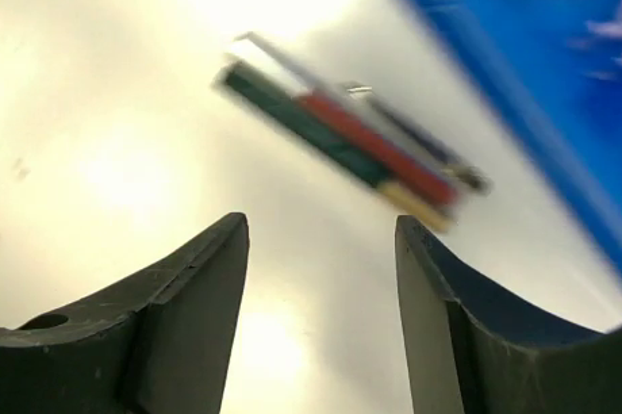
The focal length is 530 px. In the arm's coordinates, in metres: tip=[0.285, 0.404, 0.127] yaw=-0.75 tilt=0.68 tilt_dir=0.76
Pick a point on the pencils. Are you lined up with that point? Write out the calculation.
Pencils: pixel (346, 146)
Spot straight below the gripper: (319, 155)
Error right in the image ≈ 0.013 m
Error up in the image ≈ 0.004 m
Image right, in the arm's axes = (cos(yaw), sin(yaw)) = (cos(-0.75), sin(-0.75)) = (0.732, -0.682)
Image up, in the arm's axes = (-sin(yaw), cos(yaw)) = (0.682, 0.732)
Move = error right × image right + error up × image up = 0.013 × (0.732, -0.682) + 0.004 × (0.682, 0.732) = (0.012, -0.006) m
Target = tip + move = (0.285, 0.404) + (0.012, -0.006) = (0.297, 0.398) m
Length of the move = √(0.012² + (-0.006)²) = 0.013 m
Lined up (within 0.02 m)? 0.013 < 0.02, so yes
